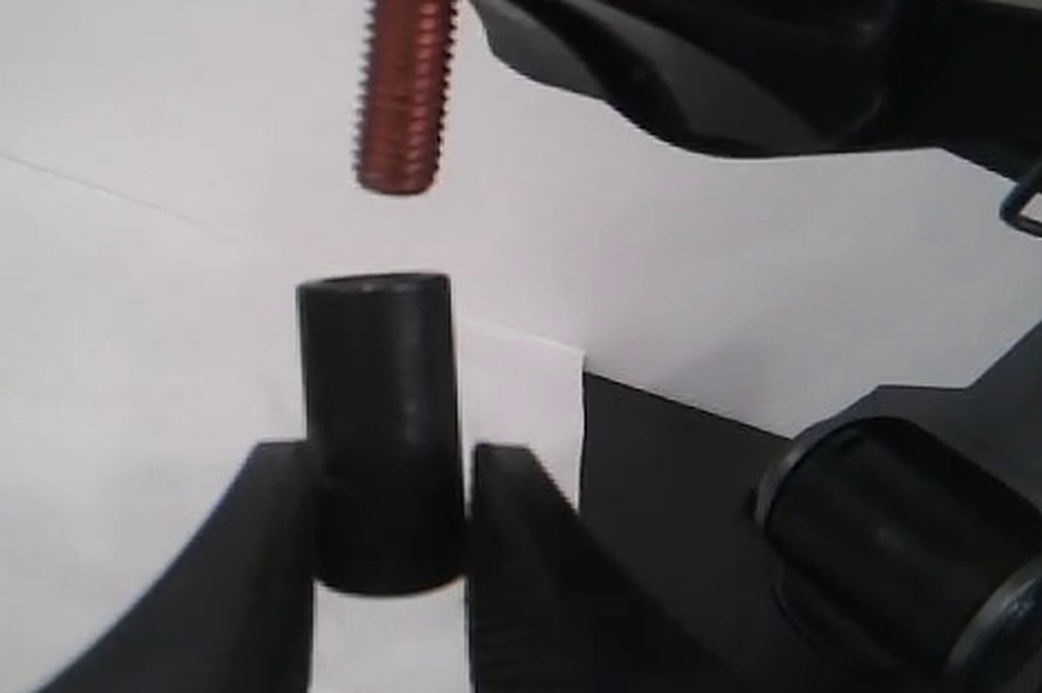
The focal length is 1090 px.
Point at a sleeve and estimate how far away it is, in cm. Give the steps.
Pixel: (381, 412)
Endpoints: (373, 277), (393, 596)
Span in the image = √((393 − 373)² + (596 − 277)²) = 320 px
Real span ≈ 3.3 cm
Depth = focal length × real span ÷ span in the image = 1090 × 3.3 ÷ 320 = 11.2 cm
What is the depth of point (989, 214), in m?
0.608
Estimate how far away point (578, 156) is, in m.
0.647
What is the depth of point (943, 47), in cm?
16.2
